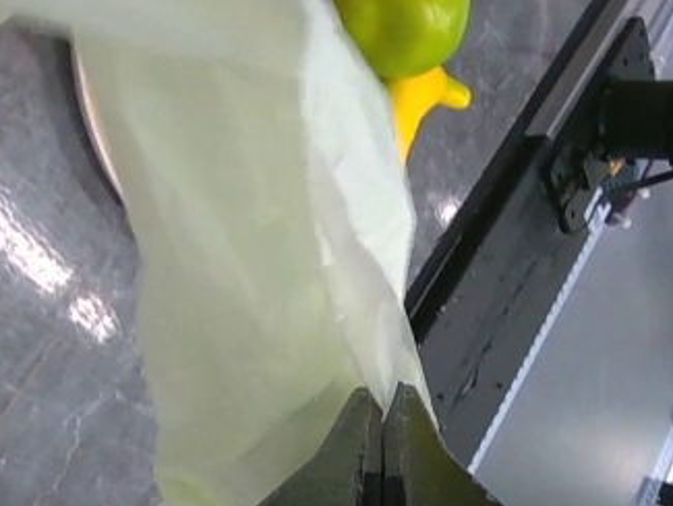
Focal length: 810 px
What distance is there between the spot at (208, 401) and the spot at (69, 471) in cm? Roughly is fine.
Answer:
20 centimeters
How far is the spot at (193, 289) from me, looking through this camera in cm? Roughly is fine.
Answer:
17 centimeters
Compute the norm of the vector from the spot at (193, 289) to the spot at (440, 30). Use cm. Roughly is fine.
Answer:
24 centimeters
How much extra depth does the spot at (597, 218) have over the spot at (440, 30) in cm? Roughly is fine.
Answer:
32 centimeters
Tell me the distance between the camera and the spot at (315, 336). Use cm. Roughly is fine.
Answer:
15 centimeters
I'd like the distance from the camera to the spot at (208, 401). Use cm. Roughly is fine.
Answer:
17 centimeters
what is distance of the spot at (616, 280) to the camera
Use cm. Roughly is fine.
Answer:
73 centimeters
